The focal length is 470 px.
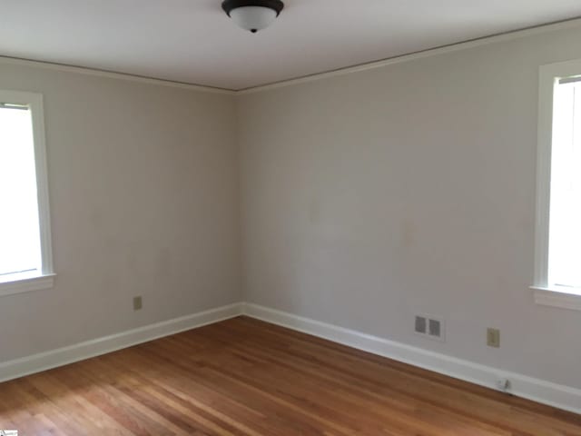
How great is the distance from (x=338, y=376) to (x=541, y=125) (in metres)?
2.14

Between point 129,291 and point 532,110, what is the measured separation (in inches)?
133

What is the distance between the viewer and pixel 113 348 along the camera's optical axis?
155 inches

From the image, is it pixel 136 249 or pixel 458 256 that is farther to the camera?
pixel 136 249

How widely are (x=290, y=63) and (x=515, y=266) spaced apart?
2.16 metres

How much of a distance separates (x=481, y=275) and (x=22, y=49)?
3.41 metres

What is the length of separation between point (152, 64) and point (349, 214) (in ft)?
6.38

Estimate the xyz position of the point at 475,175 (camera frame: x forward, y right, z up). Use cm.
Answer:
(314, 124, 28)

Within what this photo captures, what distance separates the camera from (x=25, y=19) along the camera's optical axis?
8.14 ft

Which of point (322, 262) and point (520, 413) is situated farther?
point (322, 262)

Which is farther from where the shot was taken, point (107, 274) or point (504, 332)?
point (107, 274)

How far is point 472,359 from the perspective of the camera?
3240 mm

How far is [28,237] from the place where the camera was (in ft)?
11.5

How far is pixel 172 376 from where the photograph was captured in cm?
341

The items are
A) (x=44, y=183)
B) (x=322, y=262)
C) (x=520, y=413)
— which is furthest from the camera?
(x=322, y=262)

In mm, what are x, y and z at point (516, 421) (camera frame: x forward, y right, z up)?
(2707, 1307, -1181)

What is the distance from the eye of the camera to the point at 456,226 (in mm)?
3262

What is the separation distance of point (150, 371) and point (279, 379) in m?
0.98

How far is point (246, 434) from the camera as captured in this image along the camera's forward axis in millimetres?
2629

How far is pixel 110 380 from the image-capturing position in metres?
3.37

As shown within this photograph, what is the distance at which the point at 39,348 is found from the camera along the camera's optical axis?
3523 mm

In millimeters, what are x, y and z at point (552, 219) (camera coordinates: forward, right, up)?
(2873, 1611, -8)

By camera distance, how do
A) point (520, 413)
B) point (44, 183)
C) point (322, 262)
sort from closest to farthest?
point (520, 413)
point (44, 183)
point (322, 262)
